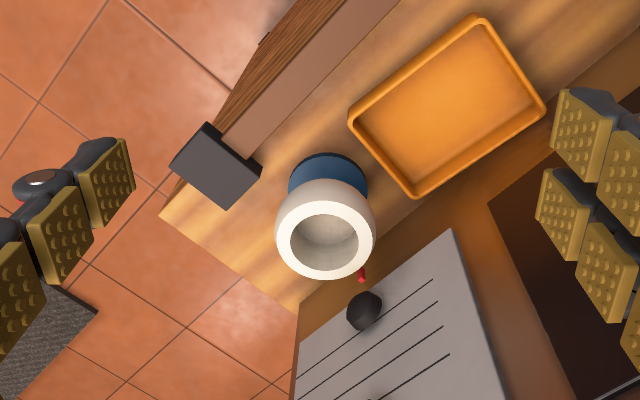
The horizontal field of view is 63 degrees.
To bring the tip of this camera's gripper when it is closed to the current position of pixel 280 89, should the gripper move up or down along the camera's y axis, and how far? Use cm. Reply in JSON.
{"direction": "up", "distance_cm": 9.7}

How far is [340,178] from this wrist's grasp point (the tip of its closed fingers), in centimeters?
40.4

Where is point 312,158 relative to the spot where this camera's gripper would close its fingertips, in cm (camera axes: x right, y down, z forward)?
(-1.3, -3.2, 39.8)

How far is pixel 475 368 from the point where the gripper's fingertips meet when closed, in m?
0.260

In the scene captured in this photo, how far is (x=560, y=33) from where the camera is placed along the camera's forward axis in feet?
1.641

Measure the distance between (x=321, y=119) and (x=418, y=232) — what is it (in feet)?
0.523

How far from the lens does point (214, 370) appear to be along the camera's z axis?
1.974 metres

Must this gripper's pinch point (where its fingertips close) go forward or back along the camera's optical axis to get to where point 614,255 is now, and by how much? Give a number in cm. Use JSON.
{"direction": "back", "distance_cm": 4.2}

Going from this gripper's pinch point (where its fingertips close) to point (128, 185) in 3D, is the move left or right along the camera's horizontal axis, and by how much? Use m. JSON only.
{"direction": "left", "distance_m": 0.066}

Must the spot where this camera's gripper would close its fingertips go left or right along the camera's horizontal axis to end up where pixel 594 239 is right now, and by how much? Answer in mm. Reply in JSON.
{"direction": "right", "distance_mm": 66}

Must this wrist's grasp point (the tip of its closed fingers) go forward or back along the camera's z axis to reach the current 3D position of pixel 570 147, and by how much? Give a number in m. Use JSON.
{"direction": "back", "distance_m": 0.021}

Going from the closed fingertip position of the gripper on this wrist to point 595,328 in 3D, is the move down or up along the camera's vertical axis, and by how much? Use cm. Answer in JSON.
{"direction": "down", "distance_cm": 9.1}

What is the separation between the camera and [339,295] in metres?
0.609

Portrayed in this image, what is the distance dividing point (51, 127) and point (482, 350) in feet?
4.825

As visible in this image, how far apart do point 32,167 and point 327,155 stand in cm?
133.1

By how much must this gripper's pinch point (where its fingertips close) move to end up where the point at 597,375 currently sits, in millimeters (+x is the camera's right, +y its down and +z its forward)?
(153, 113, 130)

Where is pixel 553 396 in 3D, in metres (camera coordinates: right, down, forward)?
(0.141, 0.119, 0.317)

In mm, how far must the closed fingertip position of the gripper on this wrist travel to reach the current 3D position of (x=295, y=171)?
408

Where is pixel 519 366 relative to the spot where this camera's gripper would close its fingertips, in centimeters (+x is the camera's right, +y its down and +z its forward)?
(12.9, 12.5, 18.2)

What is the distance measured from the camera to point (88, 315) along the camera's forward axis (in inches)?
71.79
